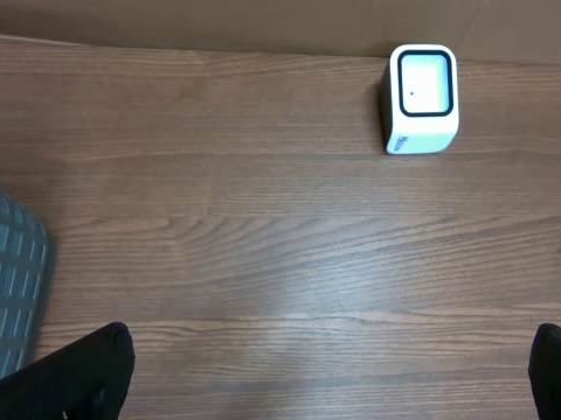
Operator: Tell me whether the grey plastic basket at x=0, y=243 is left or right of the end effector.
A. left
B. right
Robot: A
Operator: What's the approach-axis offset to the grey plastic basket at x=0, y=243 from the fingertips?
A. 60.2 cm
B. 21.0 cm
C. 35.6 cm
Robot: B
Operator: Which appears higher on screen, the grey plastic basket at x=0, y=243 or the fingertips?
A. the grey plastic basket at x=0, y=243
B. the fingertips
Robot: A
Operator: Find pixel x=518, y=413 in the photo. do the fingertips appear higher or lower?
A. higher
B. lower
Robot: A
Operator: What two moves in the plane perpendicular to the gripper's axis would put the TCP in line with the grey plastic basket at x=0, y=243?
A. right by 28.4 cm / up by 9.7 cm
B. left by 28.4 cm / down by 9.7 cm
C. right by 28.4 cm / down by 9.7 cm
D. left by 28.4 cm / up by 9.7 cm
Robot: B
